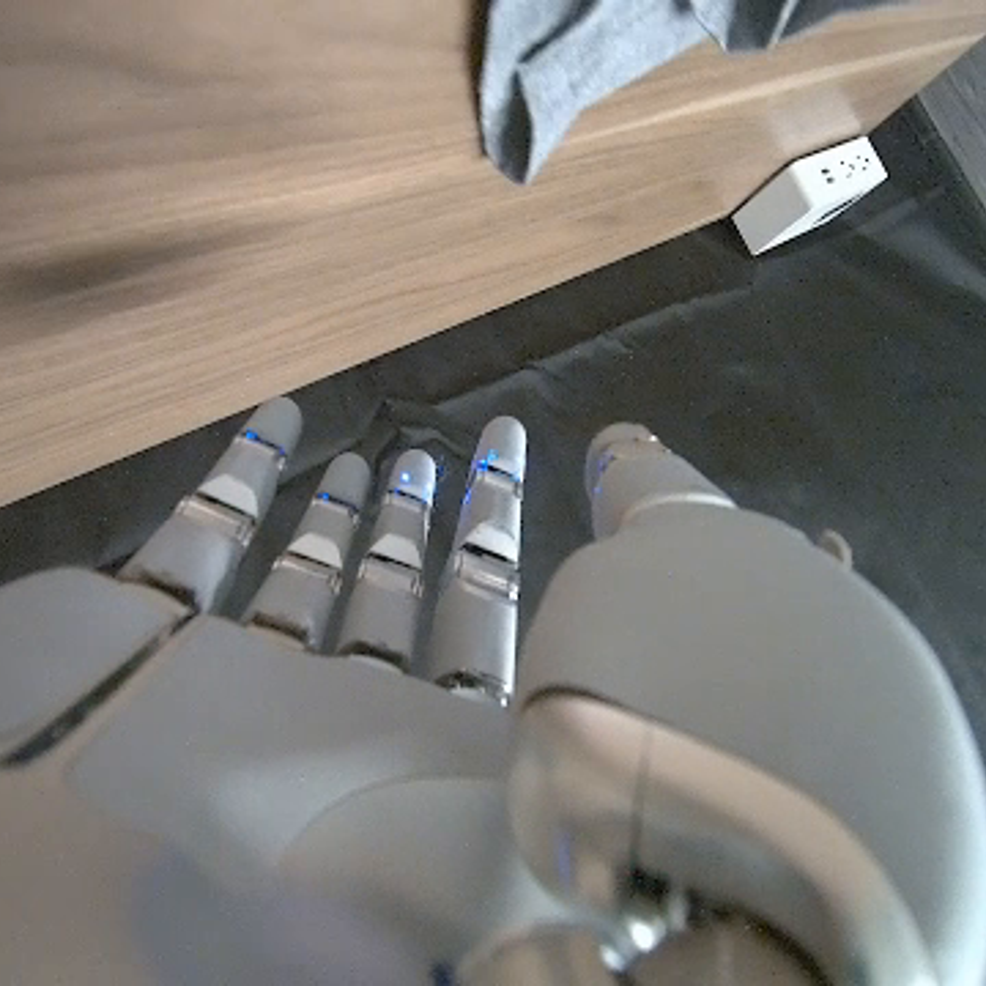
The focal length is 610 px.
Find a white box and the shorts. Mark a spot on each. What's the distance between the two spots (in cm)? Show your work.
White box: at (814, 187), depth ≈ 53.9 cm
Shorts: at (617, 56), depth ≈ 22.6 cm
Gap across the image ≈ 29.3 cm
Depth gap = 53.9 - 22.6 = 31.3 cm
Total distance = √(gap across the image² + depth gap²) = √(29.3² + 31.3²) = 42.9 cm
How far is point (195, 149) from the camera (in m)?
0.175
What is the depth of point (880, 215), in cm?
67.0
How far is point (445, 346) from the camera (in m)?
0.438
